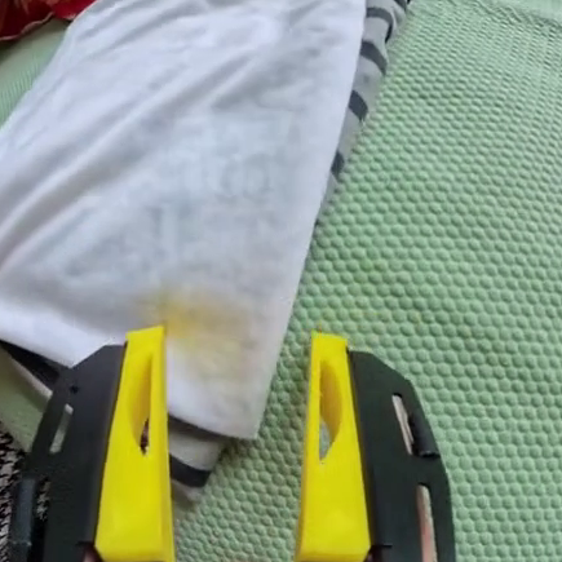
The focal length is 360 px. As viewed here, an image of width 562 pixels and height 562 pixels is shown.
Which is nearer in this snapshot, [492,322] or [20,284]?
[492,322]

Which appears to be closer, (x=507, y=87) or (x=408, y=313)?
(x=408, y=313)

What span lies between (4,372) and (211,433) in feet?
0.695

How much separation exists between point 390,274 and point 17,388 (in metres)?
0.291

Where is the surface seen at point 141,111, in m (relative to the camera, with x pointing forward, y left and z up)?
(0.198, 0.080, 0.104)

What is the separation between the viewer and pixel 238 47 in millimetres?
202

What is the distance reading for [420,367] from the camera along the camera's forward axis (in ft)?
0.555

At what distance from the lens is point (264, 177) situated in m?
0.179

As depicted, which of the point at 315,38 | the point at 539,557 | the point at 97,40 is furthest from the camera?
the point at 97,40

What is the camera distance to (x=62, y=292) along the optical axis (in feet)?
0.624

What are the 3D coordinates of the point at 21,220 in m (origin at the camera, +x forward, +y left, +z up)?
(0.197, 0.165, 0.046)

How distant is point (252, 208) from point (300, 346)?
7.4 cm

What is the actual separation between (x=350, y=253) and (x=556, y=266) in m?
0.115

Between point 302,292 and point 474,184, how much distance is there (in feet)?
0.381

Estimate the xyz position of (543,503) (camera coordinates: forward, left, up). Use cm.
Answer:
(13.5, -14.0, -10.4)

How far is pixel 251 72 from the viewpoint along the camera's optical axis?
19.4 centimetres

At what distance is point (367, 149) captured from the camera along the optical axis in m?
0.212

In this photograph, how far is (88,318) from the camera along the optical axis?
189 mm

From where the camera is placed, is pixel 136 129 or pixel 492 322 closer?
pixel 492 322

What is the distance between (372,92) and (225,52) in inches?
3.56

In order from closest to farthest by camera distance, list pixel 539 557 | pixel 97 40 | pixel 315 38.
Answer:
pixel 539 557
pixel 315 38
pixel 97 40

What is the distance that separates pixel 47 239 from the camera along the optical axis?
195 mm

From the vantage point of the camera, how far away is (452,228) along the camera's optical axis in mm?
185
